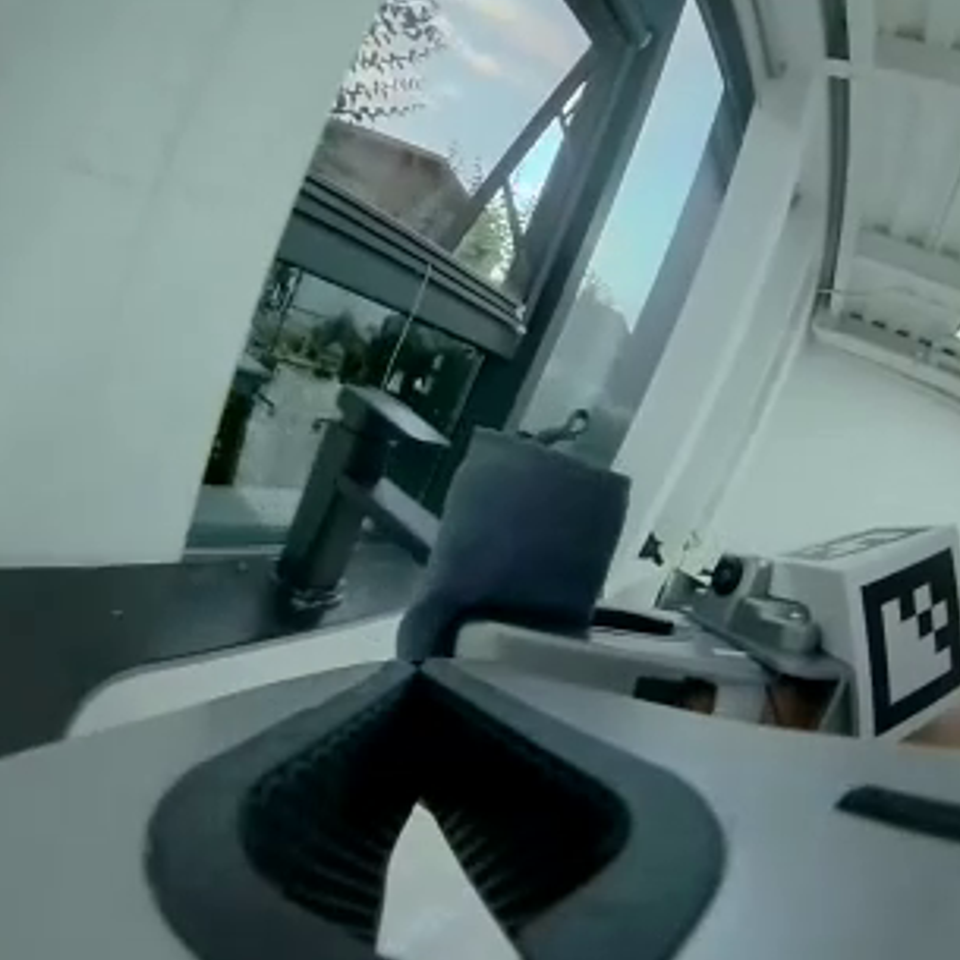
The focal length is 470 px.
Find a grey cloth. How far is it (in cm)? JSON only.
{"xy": [533, 520], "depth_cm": 15.2}
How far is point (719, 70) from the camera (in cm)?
138.5
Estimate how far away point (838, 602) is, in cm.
11.7
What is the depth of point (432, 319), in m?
0.869
